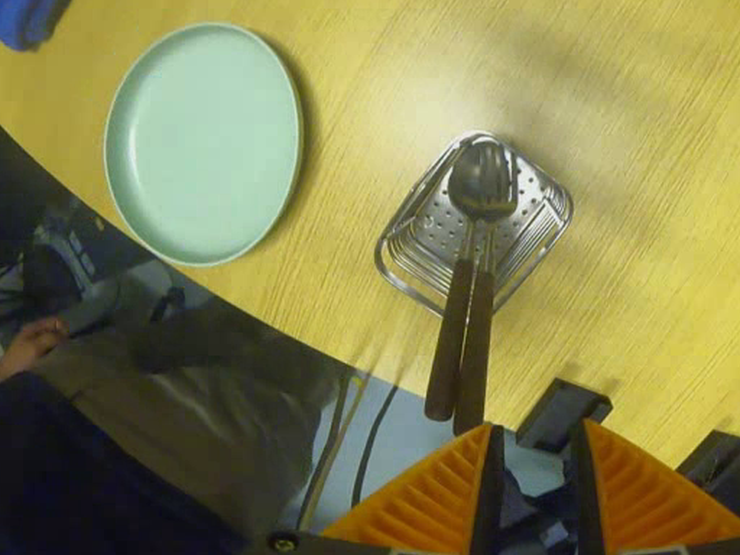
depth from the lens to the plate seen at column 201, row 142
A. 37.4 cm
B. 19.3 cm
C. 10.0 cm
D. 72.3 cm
A.

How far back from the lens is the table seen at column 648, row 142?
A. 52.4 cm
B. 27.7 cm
B.

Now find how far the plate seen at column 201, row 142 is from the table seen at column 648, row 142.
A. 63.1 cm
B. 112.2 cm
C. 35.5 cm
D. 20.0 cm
C.

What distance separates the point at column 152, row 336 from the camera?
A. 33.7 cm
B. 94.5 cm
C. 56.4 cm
C.

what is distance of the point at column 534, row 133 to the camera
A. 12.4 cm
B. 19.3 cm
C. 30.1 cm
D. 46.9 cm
C.

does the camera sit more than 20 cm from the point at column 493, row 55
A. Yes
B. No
A.

